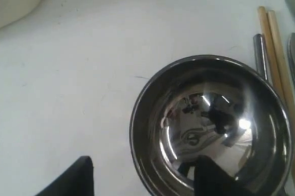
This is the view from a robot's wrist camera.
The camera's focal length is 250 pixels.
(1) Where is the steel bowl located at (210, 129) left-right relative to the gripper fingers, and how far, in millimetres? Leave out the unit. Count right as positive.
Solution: 52
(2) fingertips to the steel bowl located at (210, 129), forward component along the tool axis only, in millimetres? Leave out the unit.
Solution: 76
